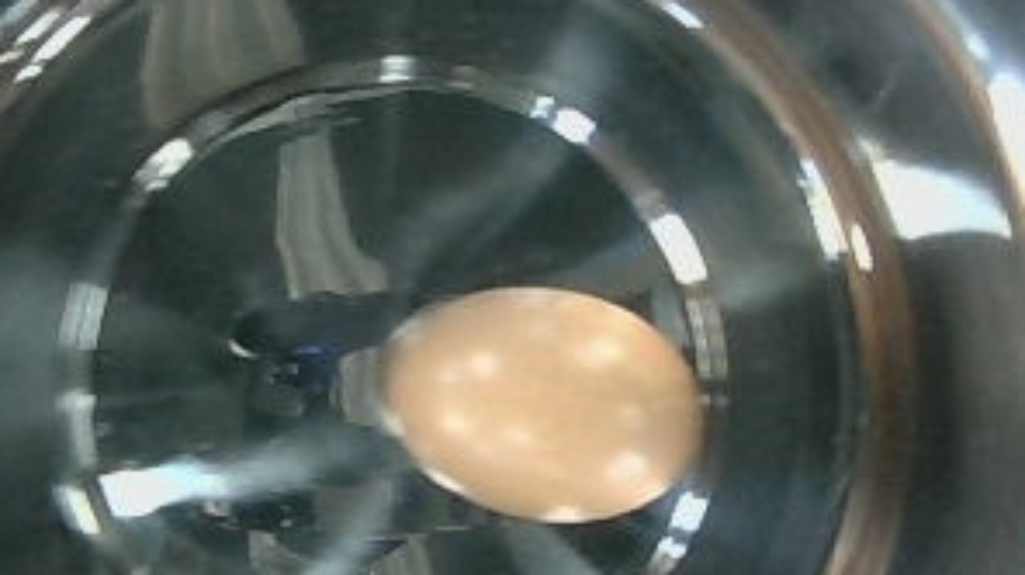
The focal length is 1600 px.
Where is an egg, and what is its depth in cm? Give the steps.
Pixel: (541, 400)
Edges: (386, 405), (701, 405)
Size in pixels = 701 − 386 = 315 px
Physical size ≈ 5.7 cm
Distance from the camera = focal length × physical size ÷ size in pixels = 1600 × 5.7 ÷ 315 = 29.0 cm
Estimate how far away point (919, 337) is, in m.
0.287
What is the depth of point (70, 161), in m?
0.302
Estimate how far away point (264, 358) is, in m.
0.319
